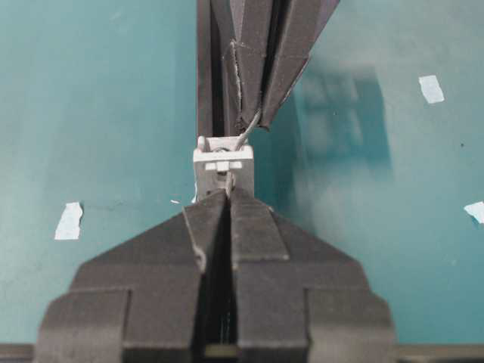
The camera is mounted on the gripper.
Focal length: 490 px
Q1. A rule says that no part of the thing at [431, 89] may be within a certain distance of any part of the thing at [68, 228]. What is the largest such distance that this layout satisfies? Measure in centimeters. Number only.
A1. 17.6

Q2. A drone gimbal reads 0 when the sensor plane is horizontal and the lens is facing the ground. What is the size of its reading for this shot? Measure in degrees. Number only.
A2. 32

